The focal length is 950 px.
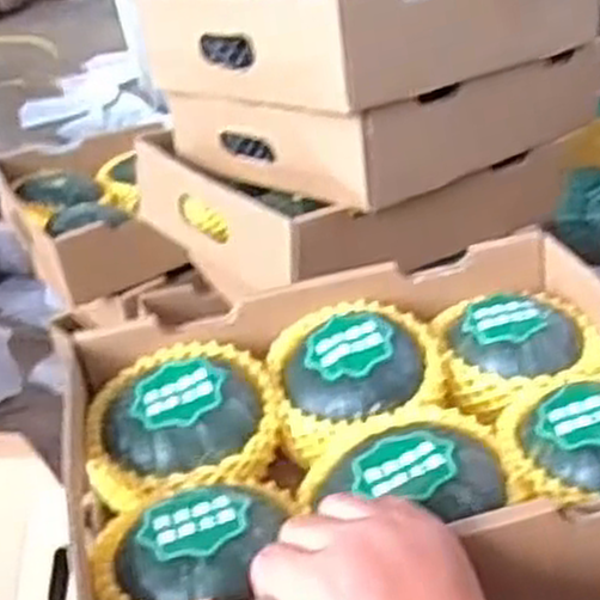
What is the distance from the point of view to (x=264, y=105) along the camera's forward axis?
778 millimetres

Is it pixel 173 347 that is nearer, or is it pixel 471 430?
pixel 471 430

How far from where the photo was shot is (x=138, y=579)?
490mm

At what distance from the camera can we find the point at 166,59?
0.839 meters

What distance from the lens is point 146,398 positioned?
599 millimetres

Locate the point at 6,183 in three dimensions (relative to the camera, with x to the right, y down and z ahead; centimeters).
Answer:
(-35.3, -14.0, 117.3)

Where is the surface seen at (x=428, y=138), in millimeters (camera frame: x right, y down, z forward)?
(107, -135, 794)

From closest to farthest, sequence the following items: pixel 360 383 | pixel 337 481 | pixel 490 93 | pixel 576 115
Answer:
pixel 337 481, pixel 360 383, pixel 490 93, pixel 576 115

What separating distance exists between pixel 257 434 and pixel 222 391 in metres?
0.035

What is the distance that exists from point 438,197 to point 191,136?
234 millimetres

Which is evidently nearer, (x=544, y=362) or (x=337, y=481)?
(x=337, y=481)

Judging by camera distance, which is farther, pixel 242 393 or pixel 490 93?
pixel 490 93

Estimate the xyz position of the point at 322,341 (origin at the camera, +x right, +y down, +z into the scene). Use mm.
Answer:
(15, 27, 624)

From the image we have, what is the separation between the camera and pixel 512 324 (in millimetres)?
623

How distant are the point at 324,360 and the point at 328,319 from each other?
0.044 meters

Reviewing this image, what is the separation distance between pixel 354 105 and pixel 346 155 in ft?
0.174

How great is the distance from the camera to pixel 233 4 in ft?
2.462

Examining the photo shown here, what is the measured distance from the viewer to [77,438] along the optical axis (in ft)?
1.900

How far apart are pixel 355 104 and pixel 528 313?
0.207m

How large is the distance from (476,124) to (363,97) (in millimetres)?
161

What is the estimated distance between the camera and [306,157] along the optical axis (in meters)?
0.781

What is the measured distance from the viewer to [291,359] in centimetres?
63.2

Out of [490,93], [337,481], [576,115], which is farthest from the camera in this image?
[576,115]
